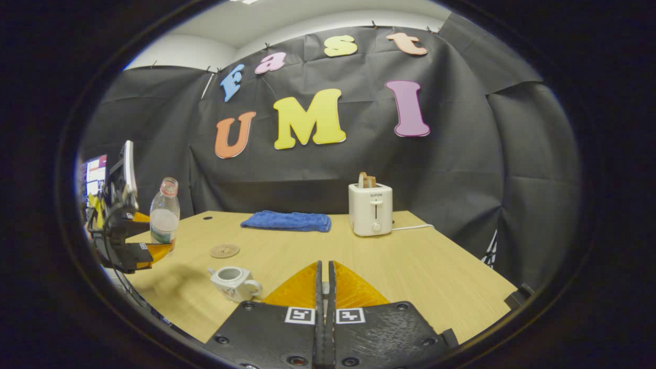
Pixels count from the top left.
- Would you say point [382, 254] is behind point [332, 138], depth-wise, from the camera's view?
= No.
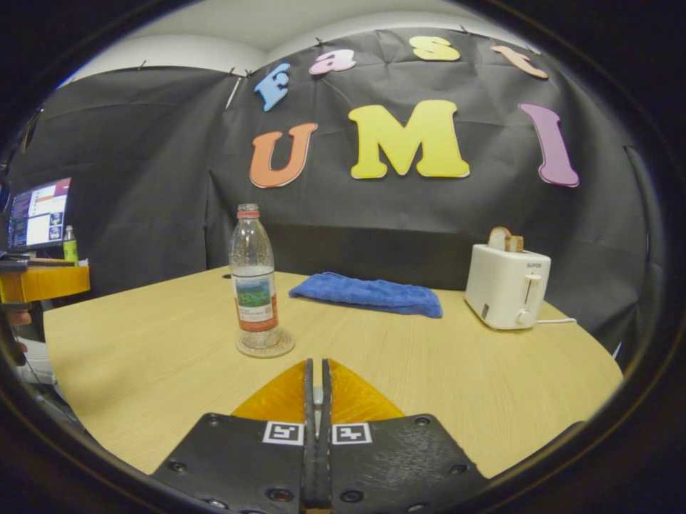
- Would you say point [309, 294] is behind point [302, 174], depth-wise, from the camera's view?
= No.
